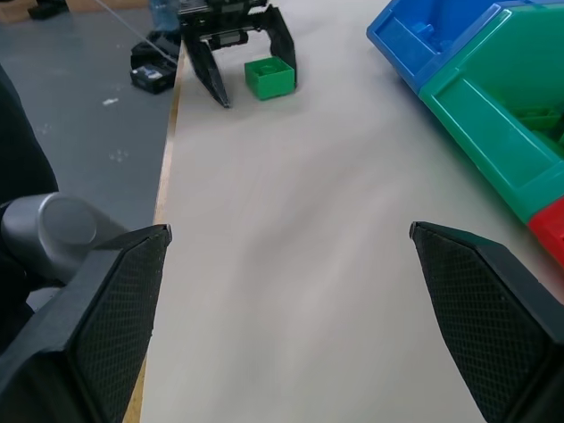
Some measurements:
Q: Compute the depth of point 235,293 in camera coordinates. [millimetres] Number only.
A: 180
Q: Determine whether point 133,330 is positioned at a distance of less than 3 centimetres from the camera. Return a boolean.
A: false
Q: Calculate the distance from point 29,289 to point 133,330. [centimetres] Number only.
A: 33.2
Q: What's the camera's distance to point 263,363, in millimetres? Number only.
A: 153
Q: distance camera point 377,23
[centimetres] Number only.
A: 30.7
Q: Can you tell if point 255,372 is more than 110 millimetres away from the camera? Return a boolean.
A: true
